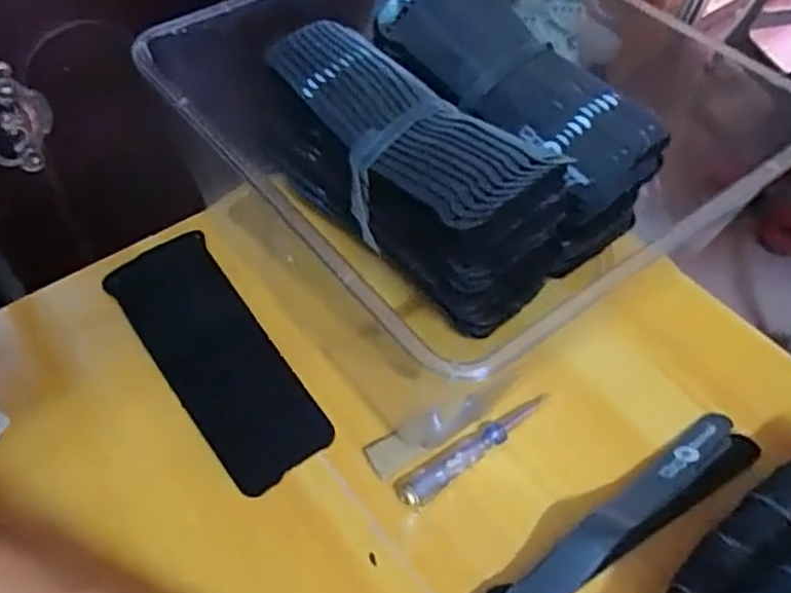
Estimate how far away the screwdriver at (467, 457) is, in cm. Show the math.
Opposite edges: (401, 501), (540, 397)
True size across the line of sight ≈ 10.5 cm
Size in the image = √((540 - 401)² + (501 - 397)²) = 174 px
Focal length ≈ 670 px
Distance = focal length × true size / size in the image = 670 × 10.5 / 174 = 40.4 cm
